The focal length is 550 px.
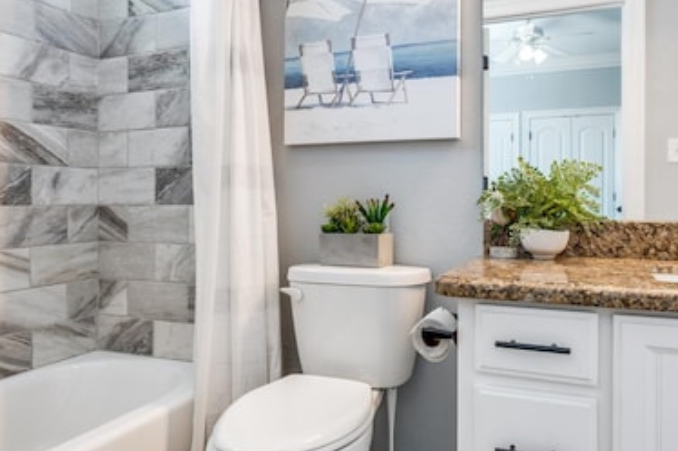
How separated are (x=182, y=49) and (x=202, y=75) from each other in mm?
464

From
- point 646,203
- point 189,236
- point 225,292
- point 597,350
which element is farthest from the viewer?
point 189,236

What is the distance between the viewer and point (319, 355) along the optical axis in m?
1.81

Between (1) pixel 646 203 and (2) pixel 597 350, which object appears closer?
(2) pixel 597 350

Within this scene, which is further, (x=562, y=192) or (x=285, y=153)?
(x=285, y=153)

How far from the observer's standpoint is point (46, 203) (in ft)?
7.23

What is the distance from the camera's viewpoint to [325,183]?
2.05 meters

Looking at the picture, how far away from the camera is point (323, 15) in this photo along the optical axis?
1.99 meters

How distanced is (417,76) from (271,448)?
1.24m

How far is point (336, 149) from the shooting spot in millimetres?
2020

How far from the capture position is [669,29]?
154 cm

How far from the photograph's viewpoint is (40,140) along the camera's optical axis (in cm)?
218

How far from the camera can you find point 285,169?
2109 mm

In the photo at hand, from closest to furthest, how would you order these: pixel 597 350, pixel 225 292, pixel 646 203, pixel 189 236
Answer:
1. pixel 597 350
2. pixel 646 203
3. pixel 225 292
4. pixel 189 236

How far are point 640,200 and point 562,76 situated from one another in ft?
1.43

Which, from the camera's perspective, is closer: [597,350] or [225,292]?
[597,350]

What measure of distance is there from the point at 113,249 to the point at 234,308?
83 centimetres

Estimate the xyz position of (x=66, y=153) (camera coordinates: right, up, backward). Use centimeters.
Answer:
(-111, 30, -228)

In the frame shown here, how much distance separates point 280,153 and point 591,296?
134 centimetres

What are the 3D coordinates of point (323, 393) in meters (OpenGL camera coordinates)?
(-0.04, -0.49, -1.61)

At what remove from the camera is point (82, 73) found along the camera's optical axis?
2.35 m

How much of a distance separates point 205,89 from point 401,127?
68 cm

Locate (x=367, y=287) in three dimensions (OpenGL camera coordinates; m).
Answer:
(0.09, -0.19, -1.73)
